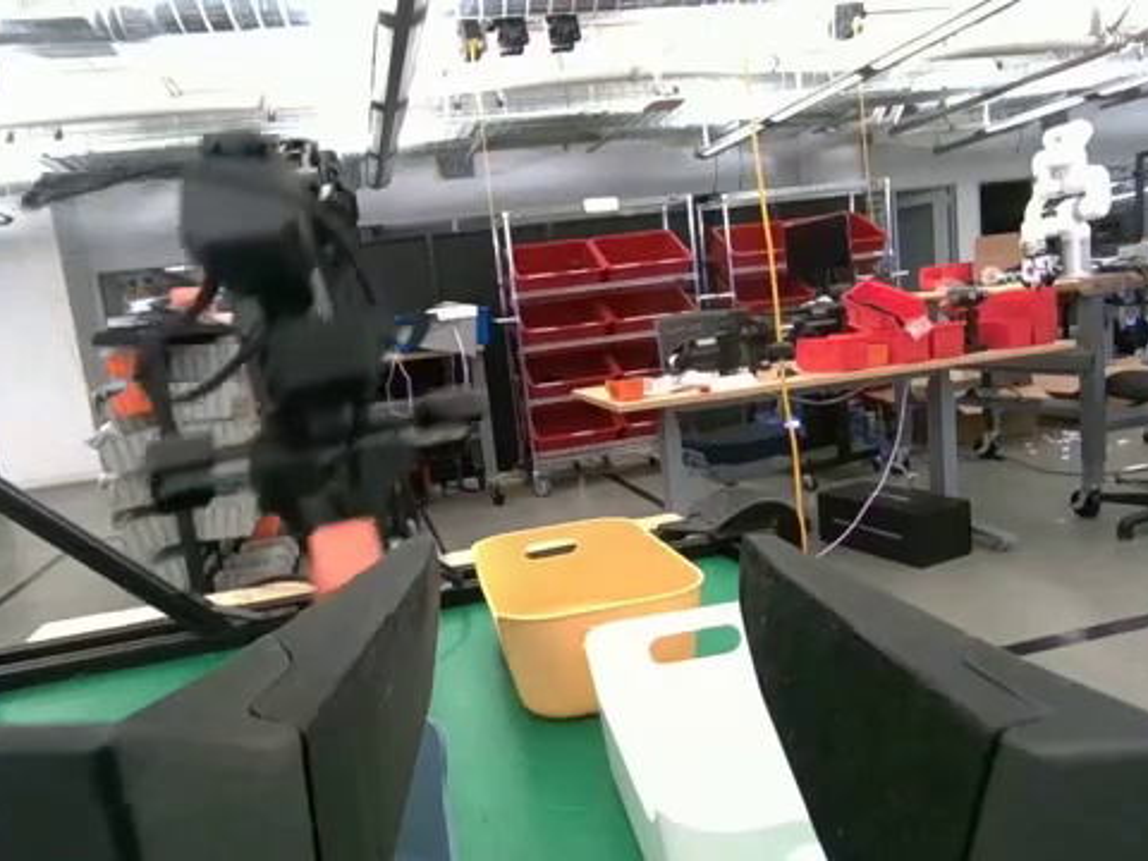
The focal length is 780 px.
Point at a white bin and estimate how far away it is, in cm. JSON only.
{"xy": [692, 745], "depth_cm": 40.8}
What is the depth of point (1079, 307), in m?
2.845
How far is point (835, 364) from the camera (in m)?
2.632
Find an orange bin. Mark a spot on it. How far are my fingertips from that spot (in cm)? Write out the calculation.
Where the fingertips would meet: at (586, 568), depth ≈ 10.9 cm
Orange bin: at (582, 575), depth ≈ 65.4 cm
Forward = object depth - fingertip depth = 65.4 - 10.9 = 54.5 cm
Right of the fingertips ≈ 5.0 cm
Down from the fingertips ≈ 9.9 cm
Distance = sqrt(forward^2 + right^2 + down^2) = sqrt(54.5^2 + 5.0^2 + 9.9^2) = 55.6 cm
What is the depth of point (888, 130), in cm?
492.3
